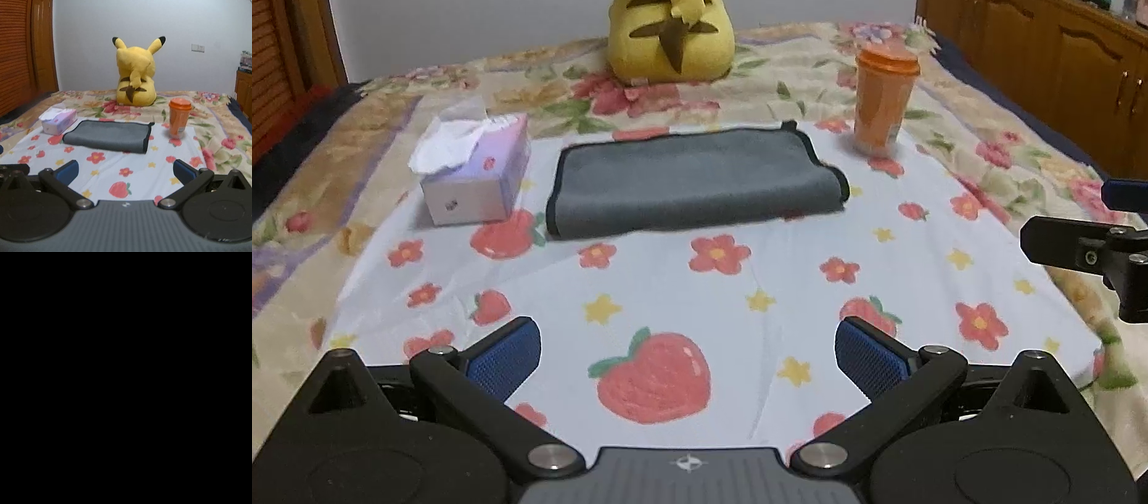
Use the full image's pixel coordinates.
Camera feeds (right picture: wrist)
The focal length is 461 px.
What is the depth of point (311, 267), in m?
0.386
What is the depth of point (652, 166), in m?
0.520
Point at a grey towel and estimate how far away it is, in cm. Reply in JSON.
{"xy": [693, 183], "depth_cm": 48.1}
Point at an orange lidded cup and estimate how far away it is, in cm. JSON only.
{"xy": [882, 106], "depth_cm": 52.1}
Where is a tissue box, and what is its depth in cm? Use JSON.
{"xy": [475, 183], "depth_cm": 42.5}
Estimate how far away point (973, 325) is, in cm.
32.7
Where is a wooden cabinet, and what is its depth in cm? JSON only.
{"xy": [1057, 53], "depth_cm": 106.1}
